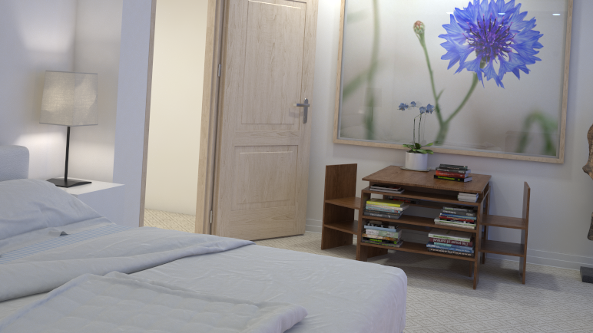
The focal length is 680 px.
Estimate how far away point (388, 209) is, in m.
4.43
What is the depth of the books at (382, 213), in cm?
443.1
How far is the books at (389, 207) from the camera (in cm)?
443.9
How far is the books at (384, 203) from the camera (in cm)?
443.7
